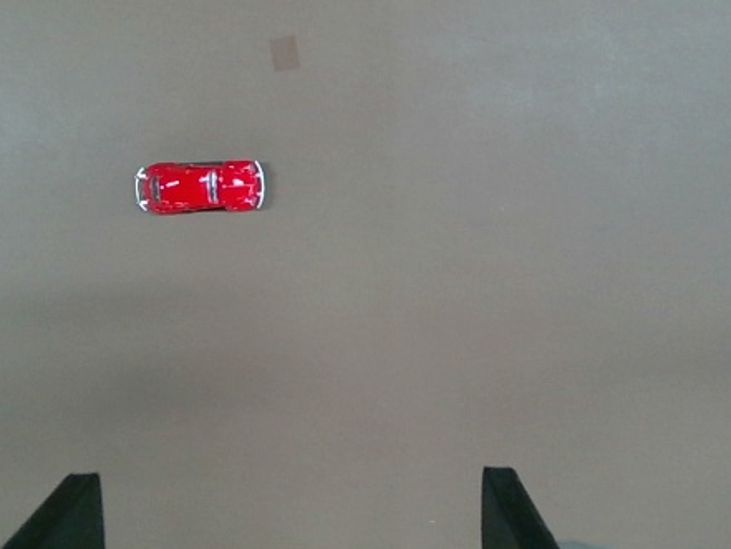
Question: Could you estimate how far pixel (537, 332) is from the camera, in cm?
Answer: 62.2 centimetres

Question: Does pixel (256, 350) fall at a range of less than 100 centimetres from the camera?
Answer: yes

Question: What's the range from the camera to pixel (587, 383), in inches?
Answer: 24.9 inches

